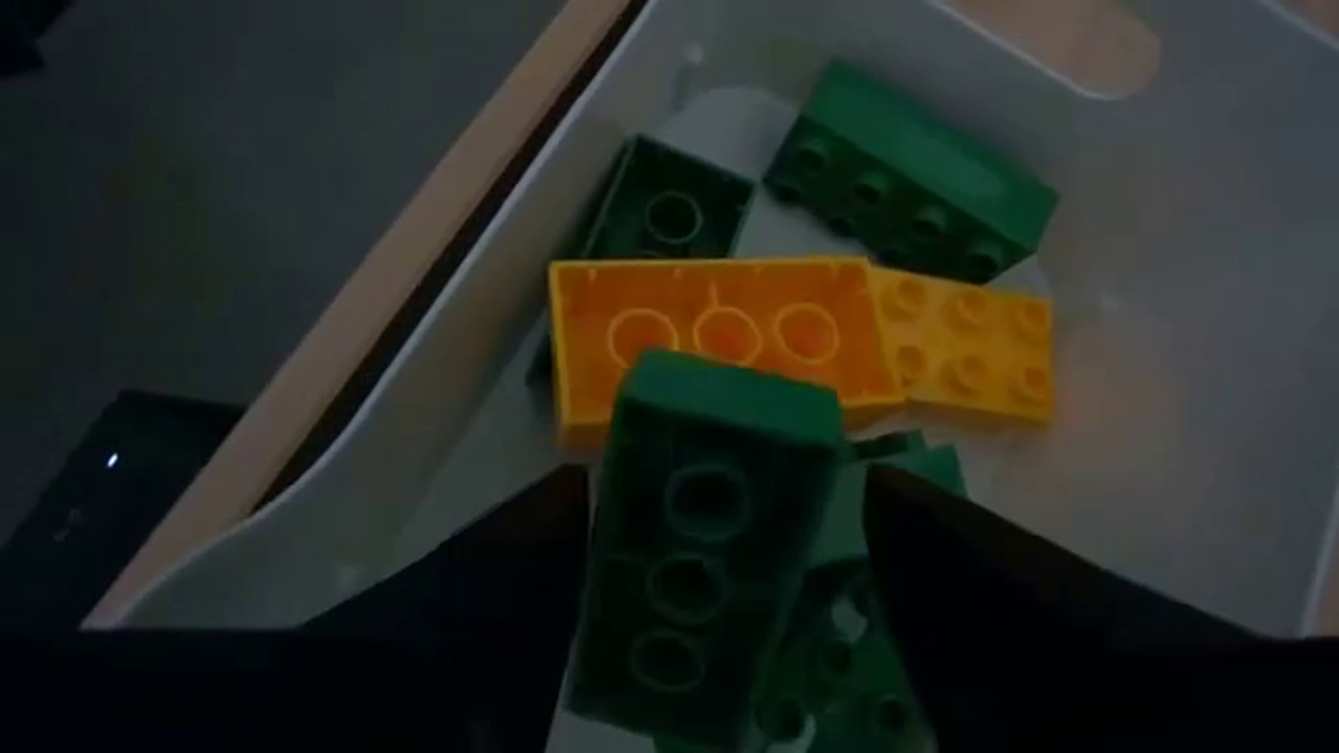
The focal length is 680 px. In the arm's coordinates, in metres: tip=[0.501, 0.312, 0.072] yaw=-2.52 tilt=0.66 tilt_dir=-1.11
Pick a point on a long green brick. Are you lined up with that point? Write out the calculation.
Long green brick: pixel (701, 549)
Where the gripper would land, going straight down: (736, 500)
Error right in the image ~ -0.008 m
Error up in the image ~ -0.008 m
Image right, in the arm's axes = (cos(yaw), sin(yaw)) = (cos(-2.52), sin(-2.52)) = (-0.813, -0.582)
Image up, in the arm's axes = (-sin(yaw), cos(yaw)) = (0.582, -0.813)
Move = error right * image right + error up * image up = -0.008 * (-0.813, -0.582) + (-0.008) * (0.582, -0.813) = (0.002, 0.011) m
New position = tip + move = (0.501, 0.312) + (0.002, 0.011) = (0.503, 0.323) m
Distance to move = sqrt(0.002**2 + 0.011**2) = 0.011 m
Lined up (within 0.02 m)? 0.011 < 0.02, so yes
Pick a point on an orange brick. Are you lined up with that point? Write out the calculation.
Orange brick: pixel (710, 337)
Where the gripper would land, going straight down: (736, 500)
Error right in the image ~ -0.002 m
Error up in the image ~ 0.031 m
Image right, in the arm's axes = (cos(yaw), sin(yaw)) = (cos(-2.52), sin(-2.52)) = (-0.813, -0.582)
Image up, in the arm's axes = (-sin(yaw), cos(yaw)) = (0.582, -0.813)
Move = error right * image right + error up * image up = -0.002 * (-0.813, -0.582) + 0.031 * (0.582, -0.813) = (0.020, -0.024) m
New position = tip + move = (0.501, 0.312) + (0.020, -0.024) = (0.521, 0.288) m
Distance to move = sqrt(0.020**2 + (-0.024)**2) = 0.031 m
Lined up (within 0.02 m)? 0.031 >= 0.02, so no
